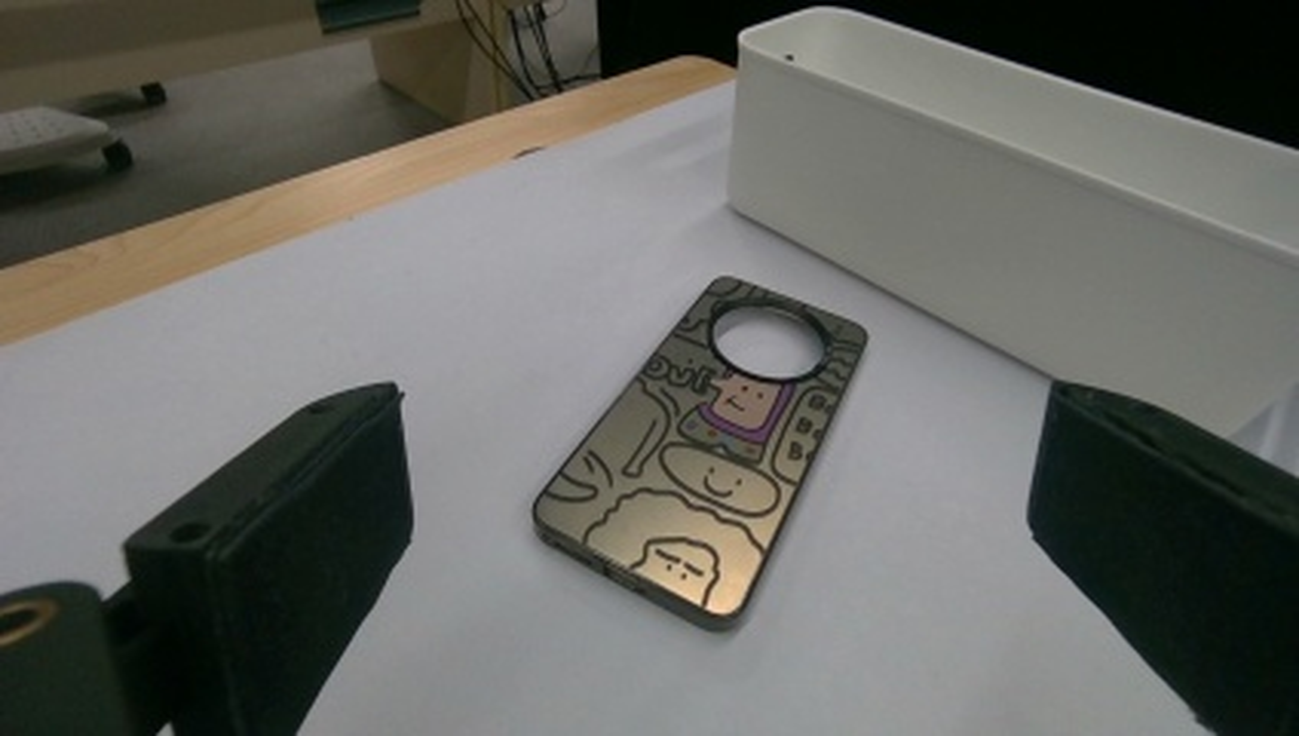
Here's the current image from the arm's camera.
A gripper closing on the case near (x=706, y=446) needs an opening of about 7.6 centimetres.
From the viewpoint of this photo, the case near (x=706, y=446) is 24.8 centimetres away.
